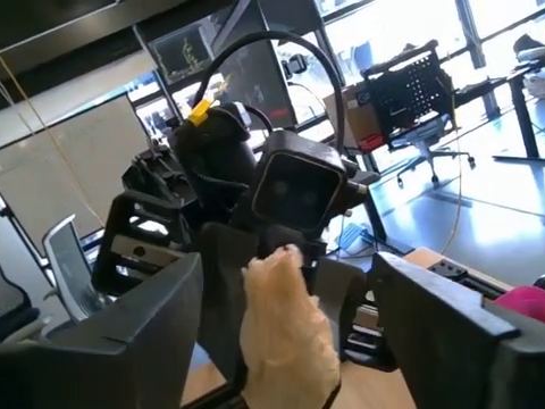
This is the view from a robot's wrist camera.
Could you estimate how far the spot at (186, 28) is from the camera? Round it.
12 ft
Could you estimate how far the spot at (520, 69) is from the camera? Round it.
8 ft
Distance between the spot at (40, 59) and the spot at (526, 273) please
Round it.
13 ft
Relative to the camera, is the spot at (40, 59) farther off than the spot at (99, 281)?
Yep
Which object, the spot at (525, 228) or the spot at (526, 273), has more distance to the camera?
The spot at (525, 228)
Estimate the real-world distance between the spot at (520, 69) and the spot at (23, 46). Round it.
13 ft
I'm checking: the spot at (23, 46) further than 5.8 ft from the camera?
Yep
